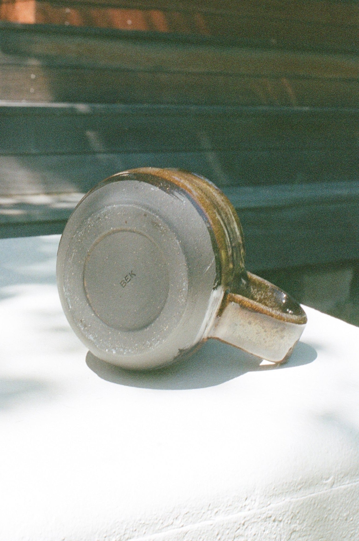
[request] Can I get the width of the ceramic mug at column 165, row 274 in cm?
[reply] approximately 12.1 centimeters
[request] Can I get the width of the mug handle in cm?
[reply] approximately 4.2 centimeters
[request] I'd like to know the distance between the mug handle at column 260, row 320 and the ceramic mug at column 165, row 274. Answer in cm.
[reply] approximately 5.5 centimeters
